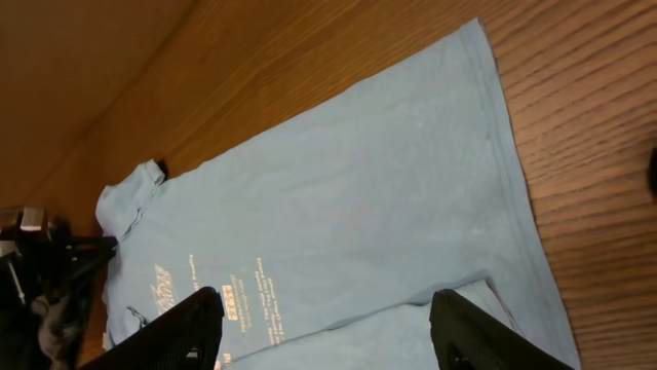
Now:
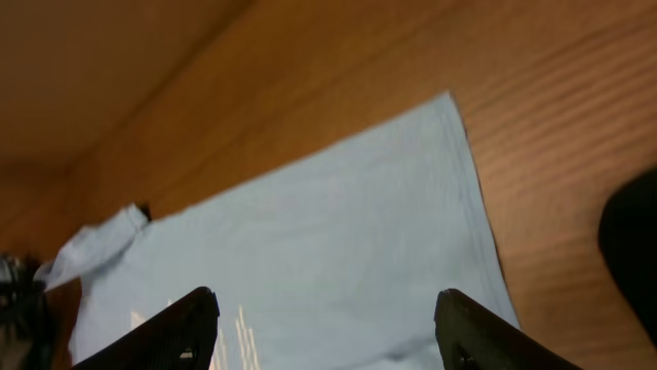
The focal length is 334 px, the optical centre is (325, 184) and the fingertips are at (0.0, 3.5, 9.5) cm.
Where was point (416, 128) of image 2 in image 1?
[439, 62]
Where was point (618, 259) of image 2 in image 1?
out of view
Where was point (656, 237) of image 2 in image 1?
out of view
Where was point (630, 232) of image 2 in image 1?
out of view
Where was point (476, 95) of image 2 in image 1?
[509, 19]
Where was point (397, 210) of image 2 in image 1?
[418, 153]
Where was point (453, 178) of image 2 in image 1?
[480, 115]
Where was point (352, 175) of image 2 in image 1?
[368, 119]
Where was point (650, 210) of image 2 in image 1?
out of view
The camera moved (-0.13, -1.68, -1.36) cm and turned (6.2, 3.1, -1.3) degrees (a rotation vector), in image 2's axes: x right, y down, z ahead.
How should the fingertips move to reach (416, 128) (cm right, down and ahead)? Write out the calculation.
In image 1: (439, 62)
Lens distortion: small
Corrected for the turn = (439, 62) rotated by (-6.2, -3.1, 1.3) degrees = (418, 105)
Shift in y = 105 - 128 = -23 px
Pixels from centre = 105 - 184 = -79 px
Depth = (focal length * move down - pixels from centre * move ahead) / shift = (334 * (-1.68) - (-79) * (-1.36)) / (-23) = (-561.12 - 107.44) / (-23) = -668.56 / (-23) = 29.1 cm
Right of the camera = (x - centre x) * depth / focal length = (416 - 325) * 29.1 / 334 = 7.9 cm
Down from the camera = (y - centre y) * depth / focal length = (128 - 184) * 29.1 / 334 = -4.9 cm
Offset = (right, down, depth) - fingertips = (7.9, -4.9, 29.1) - (0.0, 3.5, 9.5) = (7.9, -8.4, 19.6) cm
Is that point where the fingertips would close? no
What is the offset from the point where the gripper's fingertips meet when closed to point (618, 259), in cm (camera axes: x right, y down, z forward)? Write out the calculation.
In image 1: out of view, so can't triangulate
Depth by eye ~ 20.4 cm
Right of the camera ~ 18.1 cm
Down from the camera ~ 4.7 cm
Offset = (right, down, depth) - fingertips = (18.1, 4.7, 20.4) - (0.0, 3.5, 9.5) = (18.1, 1.2, 10.9) cm
Is that point where the fingertips would close? no
